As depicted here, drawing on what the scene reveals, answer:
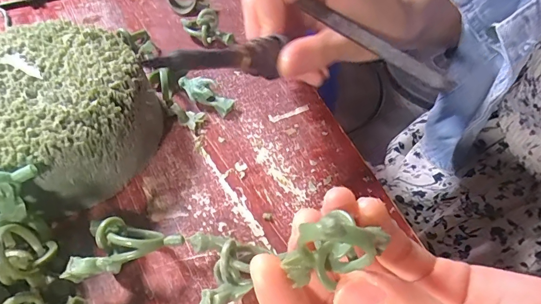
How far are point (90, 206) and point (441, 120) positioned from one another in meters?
0.320

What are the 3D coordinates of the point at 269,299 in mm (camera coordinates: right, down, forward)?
(0, 50, 127)

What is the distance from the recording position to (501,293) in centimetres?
14.3

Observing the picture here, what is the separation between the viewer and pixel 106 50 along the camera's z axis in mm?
204

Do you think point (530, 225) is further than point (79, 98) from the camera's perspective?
Yes

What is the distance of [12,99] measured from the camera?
0.589 ft

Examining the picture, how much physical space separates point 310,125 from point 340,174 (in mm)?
40

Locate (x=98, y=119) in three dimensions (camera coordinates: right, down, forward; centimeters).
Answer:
(-8.1, -1.6, 18.0)

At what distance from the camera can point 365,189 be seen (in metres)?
0.213

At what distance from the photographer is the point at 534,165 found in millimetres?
288

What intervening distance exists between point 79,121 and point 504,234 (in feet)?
1.021

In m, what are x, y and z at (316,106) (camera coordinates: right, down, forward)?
(0.030, -0.030, 0.251)

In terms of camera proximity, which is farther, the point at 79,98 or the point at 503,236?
the point at 503,236

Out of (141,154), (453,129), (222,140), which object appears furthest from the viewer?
(453,129)

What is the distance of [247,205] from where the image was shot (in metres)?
0.203

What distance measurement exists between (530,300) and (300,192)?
0.364 feet

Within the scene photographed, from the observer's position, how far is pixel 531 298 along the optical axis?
138 mm

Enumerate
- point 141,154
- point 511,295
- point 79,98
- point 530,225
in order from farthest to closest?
1. point 530,225
2. point 141,154
3. point 79,98
4. point 511,295

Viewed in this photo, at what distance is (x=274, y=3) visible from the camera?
21.0 cm

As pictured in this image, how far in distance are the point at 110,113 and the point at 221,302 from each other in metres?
0.103

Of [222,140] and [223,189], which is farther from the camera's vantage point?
[222,140]

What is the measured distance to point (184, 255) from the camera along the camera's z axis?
0.604ft

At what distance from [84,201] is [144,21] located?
16.8 centimetres
